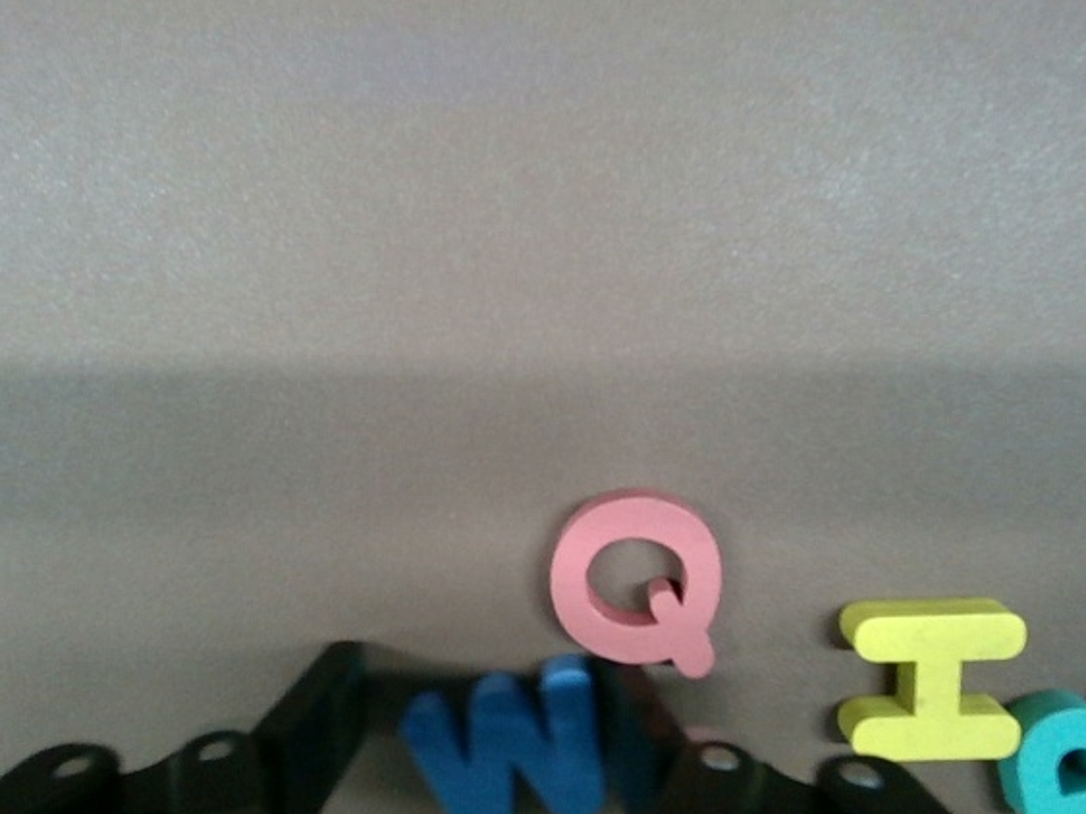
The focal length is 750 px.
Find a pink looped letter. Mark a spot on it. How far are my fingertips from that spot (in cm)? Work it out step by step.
Where the fingertips would meet: at (481, 701), depth ≈ 16.4 cm
Pink looped letter: at (666, 633), depth ≈ 14.3 cm
Ahead = object depth − fingertip depth = 14.3 − 16.4 = -2.1 cm
Right of the fingertips ≈ 3.7 cm
Down from the fingertips ≈ -2.1 cm
Straight-line distance = √(ahead² + right² + down²) = √((-2.1)² + 3.7² + (-2.1)²) = 4.7 cm
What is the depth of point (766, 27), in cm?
13.2
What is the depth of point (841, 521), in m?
0.144
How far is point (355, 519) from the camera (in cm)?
14.7
